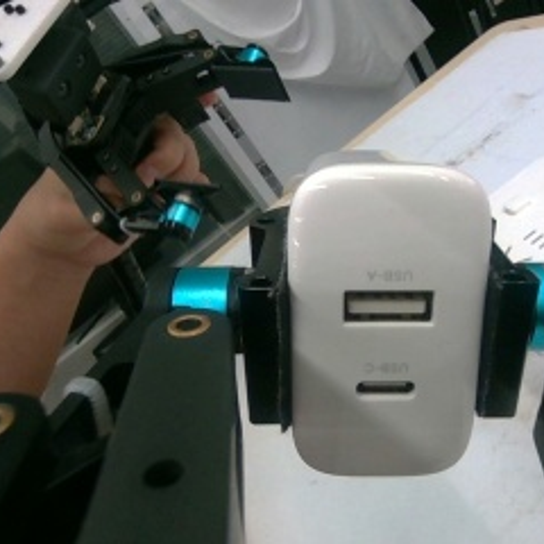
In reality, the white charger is 35 millimeters wide.
